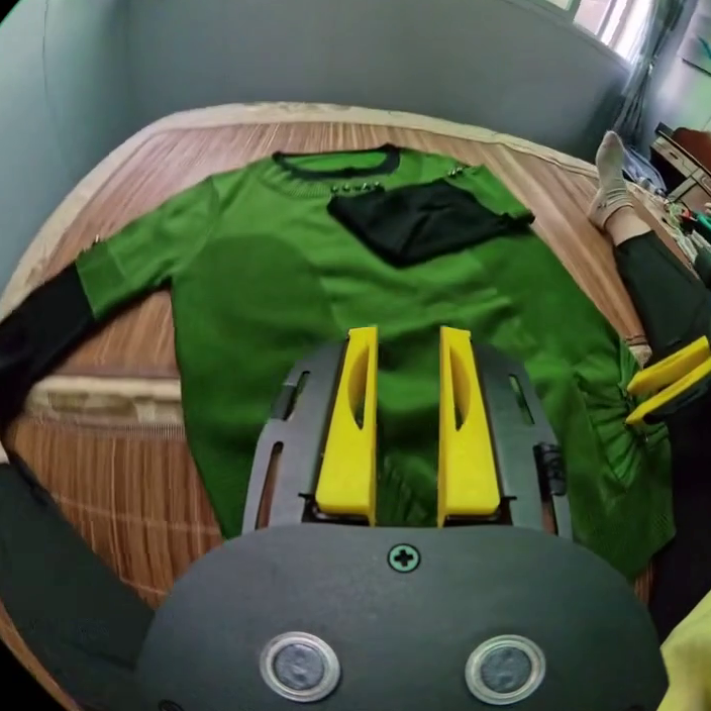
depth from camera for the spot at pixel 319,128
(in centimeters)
About 54.8cm.

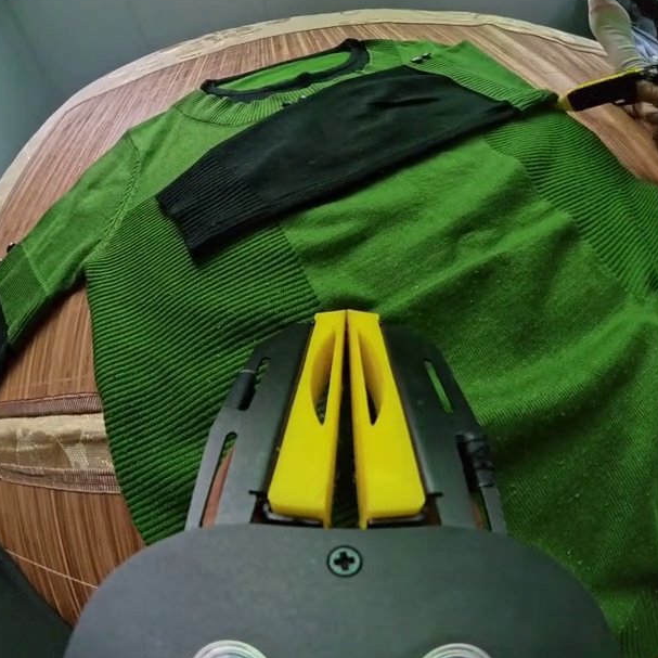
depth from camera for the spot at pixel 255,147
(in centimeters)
About 25.1cm.

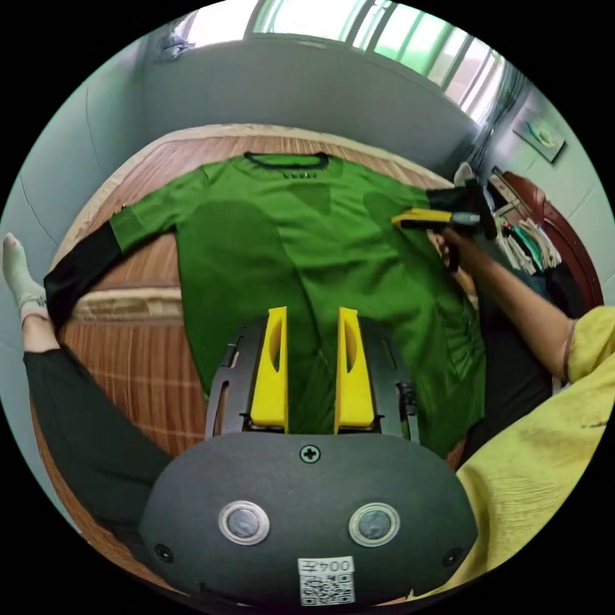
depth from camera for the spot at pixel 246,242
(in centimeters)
About 26.0cm.

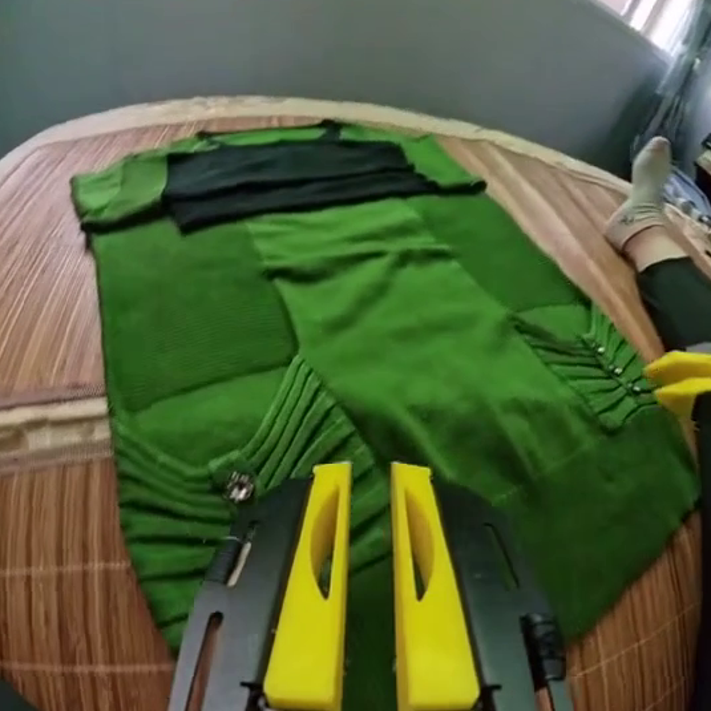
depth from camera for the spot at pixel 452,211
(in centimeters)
About 51.2cm.

